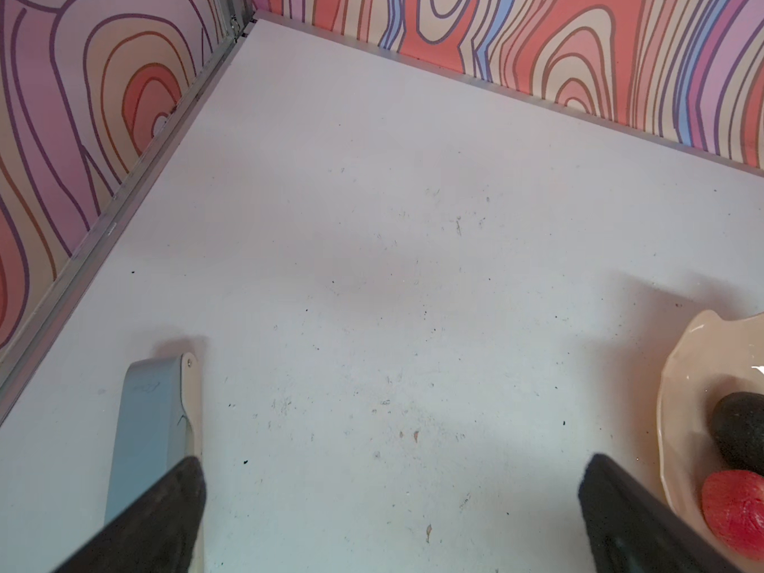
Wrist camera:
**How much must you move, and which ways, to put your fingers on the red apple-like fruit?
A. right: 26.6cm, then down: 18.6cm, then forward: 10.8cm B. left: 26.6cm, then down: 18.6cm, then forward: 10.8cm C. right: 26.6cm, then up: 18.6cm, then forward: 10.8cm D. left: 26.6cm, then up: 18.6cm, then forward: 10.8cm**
A. right: 26.6cm, then down: 18.6cm, then forward: 10.8cm

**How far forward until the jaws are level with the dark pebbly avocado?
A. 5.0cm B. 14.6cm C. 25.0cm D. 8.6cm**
B. 14.6cm

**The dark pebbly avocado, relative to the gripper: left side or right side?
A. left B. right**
B. right

